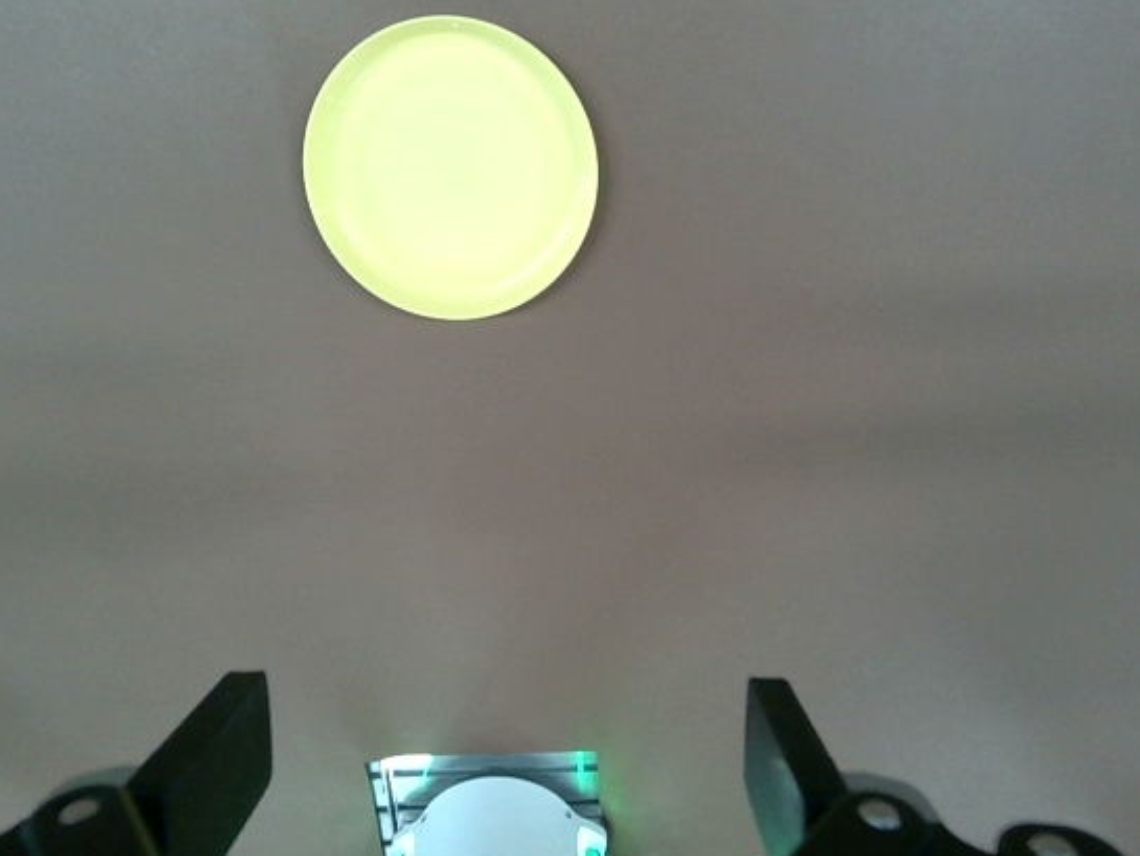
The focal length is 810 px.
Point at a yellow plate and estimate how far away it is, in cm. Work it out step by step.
Location: (450, 149)
Opposite edges: (450, 17), (450, 319)
Apparent size = 319 - 17 = 302 px
Physical size ~ 18.6 cm
Depth = focal length * physical size / apparent size = 810 * 18.6 / 302 = 49.9 cm
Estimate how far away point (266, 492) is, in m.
0.601
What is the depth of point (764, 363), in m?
0.567
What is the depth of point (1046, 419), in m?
0.581
